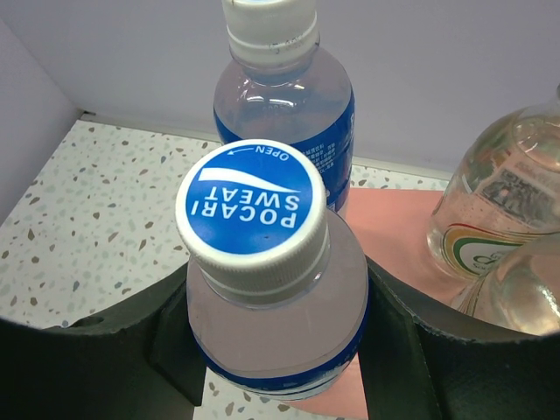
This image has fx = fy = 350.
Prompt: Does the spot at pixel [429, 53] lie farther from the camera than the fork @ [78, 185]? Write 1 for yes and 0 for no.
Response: There isn't a fork in this view.

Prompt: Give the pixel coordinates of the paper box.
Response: I'd need a view that shows the paper box, and this one doesn't.

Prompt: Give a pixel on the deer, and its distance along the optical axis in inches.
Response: I don't see the deer anywhere in the frame.

Prompt: Check whether the spot at pixel [41, 34] lies at a greater depth than the spot at pixel [337, 257]. Write 1 for yes and 0 for no.
Response: 1

